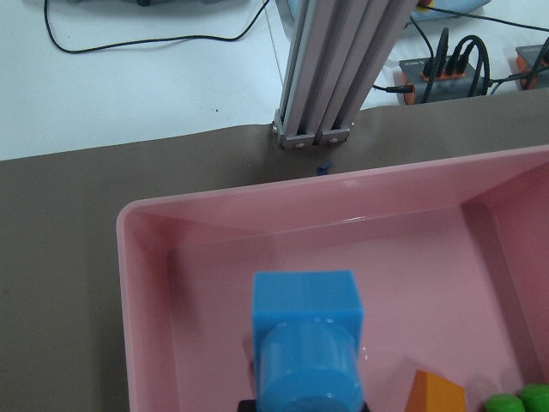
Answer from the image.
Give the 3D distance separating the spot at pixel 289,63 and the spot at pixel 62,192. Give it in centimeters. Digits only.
22.5
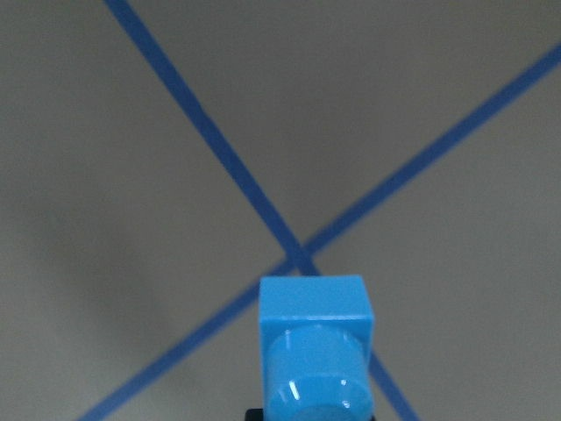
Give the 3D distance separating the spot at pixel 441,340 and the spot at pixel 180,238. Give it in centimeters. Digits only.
17.4
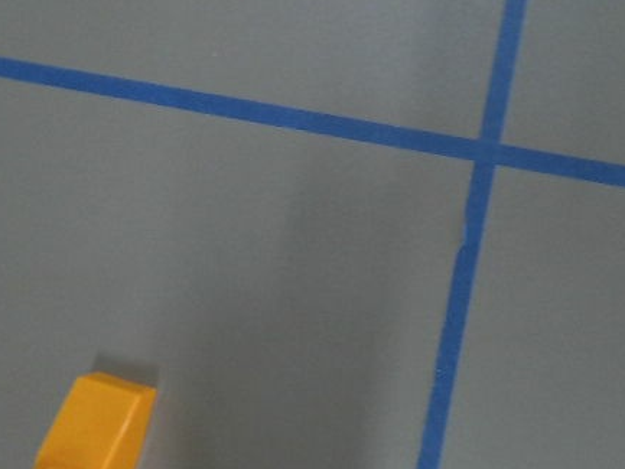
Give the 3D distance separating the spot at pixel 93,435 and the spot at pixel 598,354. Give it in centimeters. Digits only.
23.0
